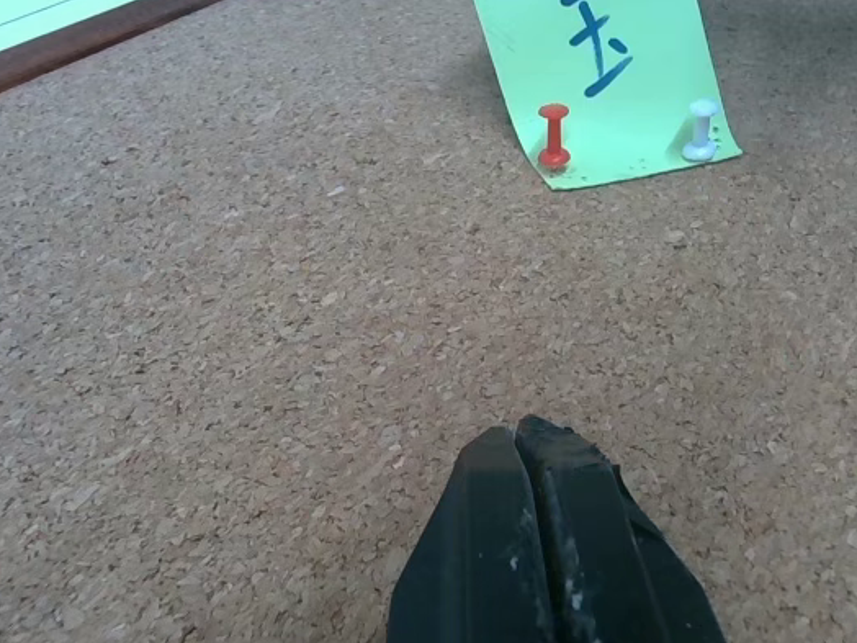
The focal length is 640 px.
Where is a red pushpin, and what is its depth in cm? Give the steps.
Pixel: (551, 134)
Endpoints: (554, 103), (554, 170)
Apparent span = 170 - 103 = 67 px
Real span ~ 1.5 cm
Depth = focal length * real span / apparent span = 640 * 1.5 / 67 = 14.3 cm
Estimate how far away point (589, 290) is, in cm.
12.9
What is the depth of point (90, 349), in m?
0.118
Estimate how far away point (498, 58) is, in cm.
16.5
